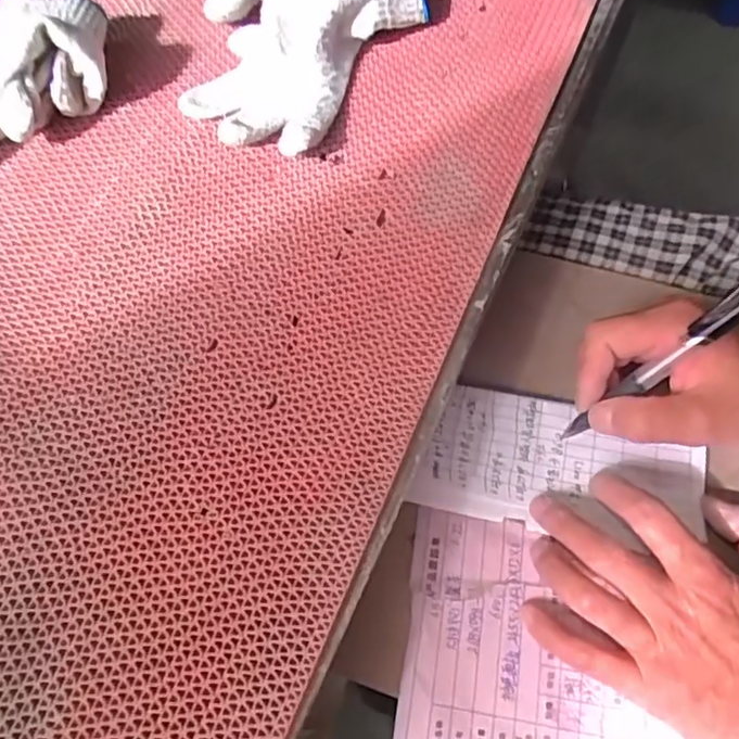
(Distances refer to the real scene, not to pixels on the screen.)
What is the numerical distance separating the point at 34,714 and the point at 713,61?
4.601 feet

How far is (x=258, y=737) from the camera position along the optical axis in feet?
0.862

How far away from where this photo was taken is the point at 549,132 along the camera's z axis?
39.9cm

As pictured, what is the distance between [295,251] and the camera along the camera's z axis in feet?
1.199

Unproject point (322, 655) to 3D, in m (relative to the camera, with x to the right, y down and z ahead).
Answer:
(-0.021, 0.126, 0.278)

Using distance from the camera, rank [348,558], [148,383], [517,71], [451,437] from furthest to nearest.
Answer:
1. [517,71]
2. [451,437]
3. [148,383]
4. [348,558]

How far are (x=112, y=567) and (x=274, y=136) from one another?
264mm

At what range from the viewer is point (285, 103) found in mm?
393

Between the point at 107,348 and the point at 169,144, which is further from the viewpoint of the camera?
the point at 169,144

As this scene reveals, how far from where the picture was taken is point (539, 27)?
1.395 feet

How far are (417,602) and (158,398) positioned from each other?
179 millimetres

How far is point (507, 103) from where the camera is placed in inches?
15.89

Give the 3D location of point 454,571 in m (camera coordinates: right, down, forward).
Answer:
(0.048, 0.114, 0.356)

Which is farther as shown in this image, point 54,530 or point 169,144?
point 169,144

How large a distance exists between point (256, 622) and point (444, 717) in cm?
12.0

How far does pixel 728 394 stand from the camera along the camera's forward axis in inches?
12.69

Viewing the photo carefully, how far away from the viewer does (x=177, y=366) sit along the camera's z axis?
0.337 metres

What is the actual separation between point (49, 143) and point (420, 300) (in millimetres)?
256

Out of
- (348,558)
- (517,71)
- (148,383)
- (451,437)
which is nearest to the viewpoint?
(348,558)

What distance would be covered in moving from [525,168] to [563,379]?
0.131 m

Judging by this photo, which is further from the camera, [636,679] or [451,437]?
[451,437]

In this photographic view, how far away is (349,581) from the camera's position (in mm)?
289

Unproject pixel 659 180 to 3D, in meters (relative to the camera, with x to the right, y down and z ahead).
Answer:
(0.558, -0.364, 1.231)
